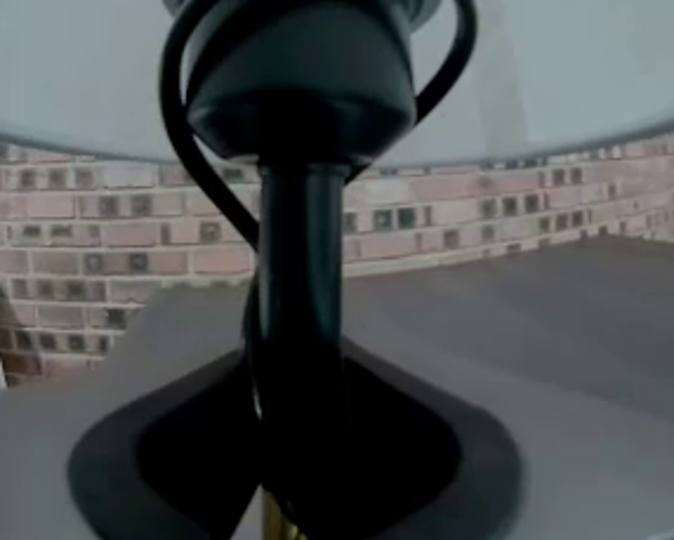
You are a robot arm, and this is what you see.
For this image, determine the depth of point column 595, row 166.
About 901 mm.

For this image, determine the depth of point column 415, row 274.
About 777 mm.

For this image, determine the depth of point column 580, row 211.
About 917 mm.

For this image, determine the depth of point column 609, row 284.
About 581 mm.

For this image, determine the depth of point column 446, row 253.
About 834 mm.

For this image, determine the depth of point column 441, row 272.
About 783 mm.

